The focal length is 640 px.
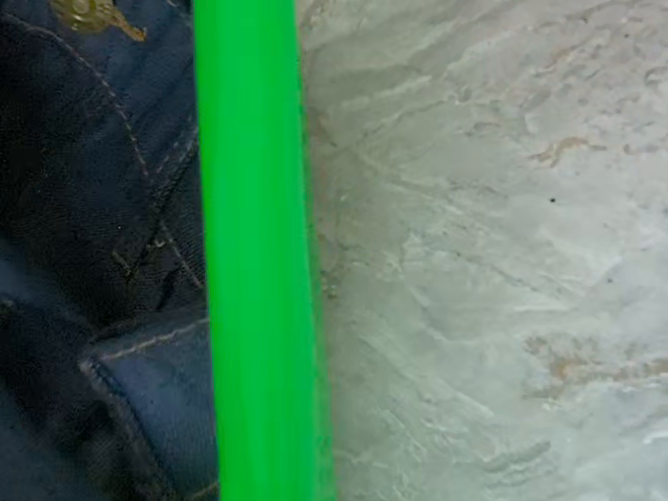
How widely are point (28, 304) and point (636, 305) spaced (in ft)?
0.488

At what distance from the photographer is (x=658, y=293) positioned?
0.524 ft

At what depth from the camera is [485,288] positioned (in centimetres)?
17.3

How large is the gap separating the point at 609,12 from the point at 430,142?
0.161ft

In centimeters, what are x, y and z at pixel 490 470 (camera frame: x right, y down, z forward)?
(3.7, 5.2, 17.3)

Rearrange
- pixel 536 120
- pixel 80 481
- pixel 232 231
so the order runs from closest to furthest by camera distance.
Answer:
pixel 232 231 → pixel 80 481 → pixel 536 120

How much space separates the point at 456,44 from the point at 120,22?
94 millimetres

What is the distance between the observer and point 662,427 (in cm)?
16.0

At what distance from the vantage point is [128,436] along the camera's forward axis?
0.140 metres

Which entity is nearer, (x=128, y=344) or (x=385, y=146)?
(x=128, y=344)

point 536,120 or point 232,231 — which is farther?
point 536,120

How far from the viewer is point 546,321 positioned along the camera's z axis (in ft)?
0.551

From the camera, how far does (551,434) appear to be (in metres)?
0.168

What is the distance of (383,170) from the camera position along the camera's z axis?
0.595ft

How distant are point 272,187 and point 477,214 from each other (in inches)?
3.77

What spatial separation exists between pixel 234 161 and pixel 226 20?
0.019 m

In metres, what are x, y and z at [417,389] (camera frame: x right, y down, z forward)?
(0.020, 0.034, 0.179)

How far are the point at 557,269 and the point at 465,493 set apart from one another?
5.9 centimetres

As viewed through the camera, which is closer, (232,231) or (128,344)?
(232,231)

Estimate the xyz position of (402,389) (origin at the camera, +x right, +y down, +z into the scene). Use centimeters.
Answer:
(1.6, 3.5, 18.0)

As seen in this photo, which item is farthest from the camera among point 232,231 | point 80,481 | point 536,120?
point 536,120

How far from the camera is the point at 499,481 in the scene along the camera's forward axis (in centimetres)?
17.2

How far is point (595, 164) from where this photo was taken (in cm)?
16.4
